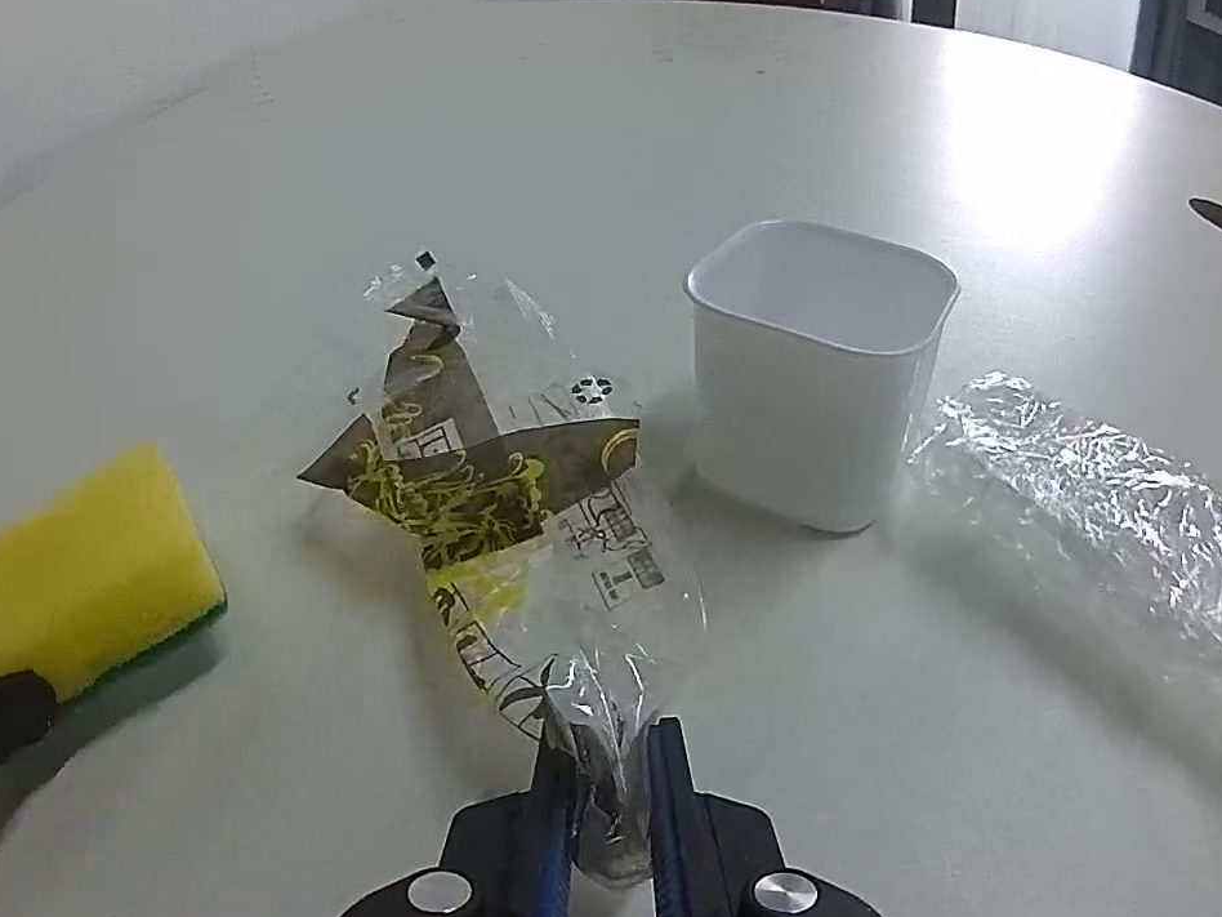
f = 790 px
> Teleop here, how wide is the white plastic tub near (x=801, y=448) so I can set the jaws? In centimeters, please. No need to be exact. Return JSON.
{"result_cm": 6}
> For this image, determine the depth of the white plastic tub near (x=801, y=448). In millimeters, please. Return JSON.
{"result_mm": 188}
